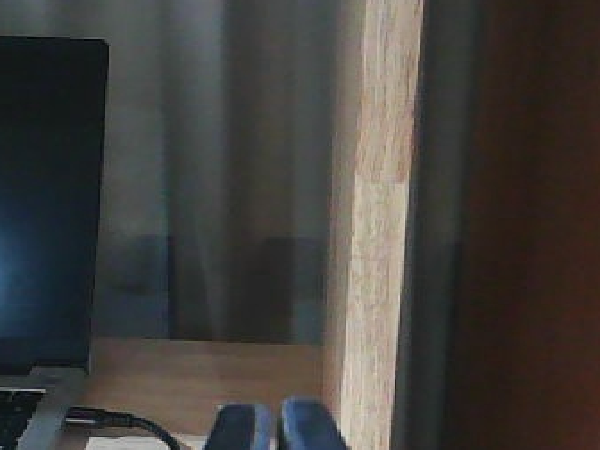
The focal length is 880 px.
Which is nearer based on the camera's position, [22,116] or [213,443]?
[213,443]

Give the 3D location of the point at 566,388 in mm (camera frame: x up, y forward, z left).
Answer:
(-95, 518, -155)

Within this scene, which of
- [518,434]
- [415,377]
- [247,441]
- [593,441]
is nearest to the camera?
[247,441]

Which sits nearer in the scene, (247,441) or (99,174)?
(247,441)

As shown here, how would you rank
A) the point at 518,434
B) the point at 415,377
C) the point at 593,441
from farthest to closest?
the point at 415,377 > the point at 518,434 > the point at 593,441

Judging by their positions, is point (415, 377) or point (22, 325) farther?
point (415, 377)

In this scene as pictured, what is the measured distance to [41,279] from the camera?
52.6 cm

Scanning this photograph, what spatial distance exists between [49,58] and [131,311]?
205 millimetres

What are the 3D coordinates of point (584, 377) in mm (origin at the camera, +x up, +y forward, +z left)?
(-85, 496, -157)

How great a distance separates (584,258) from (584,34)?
128 mm

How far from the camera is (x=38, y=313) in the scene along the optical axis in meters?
0.53

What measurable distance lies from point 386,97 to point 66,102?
35.4 centimetres

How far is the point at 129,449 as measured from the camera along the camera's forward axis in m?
0.46

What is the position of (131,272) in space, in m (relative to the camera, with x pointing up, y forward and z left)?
(-0.036, 0.661, 0.127)

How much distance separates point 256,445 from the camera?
10.0 cm

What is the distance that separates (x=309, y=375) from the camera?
565 mm

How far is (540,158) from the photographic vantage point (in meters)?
0.58

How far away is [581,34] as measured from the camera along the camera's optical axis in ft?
1.70

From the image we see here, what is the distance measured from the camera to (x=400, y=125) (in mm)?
243

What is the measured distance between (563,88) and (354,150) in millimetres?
296

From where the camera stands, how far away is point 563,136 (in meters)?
0.54

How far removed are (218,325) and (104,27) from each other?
0.24 metres

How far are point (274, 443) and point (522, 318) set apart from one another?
53.3 centimetres
